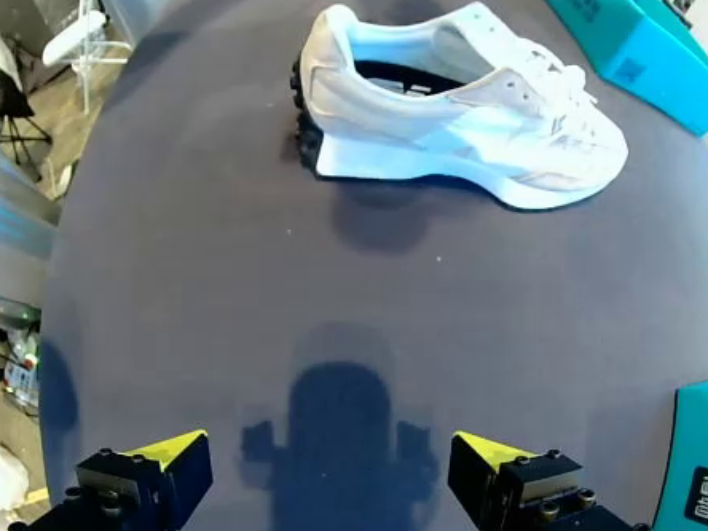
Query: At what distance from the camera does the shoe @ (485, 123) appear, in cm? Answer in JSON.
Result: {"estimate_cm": 18.1}
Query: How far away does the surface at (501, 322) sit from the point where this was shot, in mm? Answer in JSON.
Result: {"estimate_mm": 225}
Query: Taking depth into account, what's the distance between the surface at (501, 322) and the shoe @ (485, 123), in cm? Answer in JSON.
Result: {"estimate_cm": 13.7}
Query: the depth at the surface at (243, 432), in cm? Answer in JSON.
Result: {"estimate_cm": 19.9}
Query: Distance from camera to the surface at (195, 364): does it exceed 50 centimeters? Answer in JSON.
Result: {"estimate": false}
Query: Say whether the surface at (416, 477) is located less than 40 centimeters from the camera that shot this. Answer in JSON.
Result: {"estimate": true}
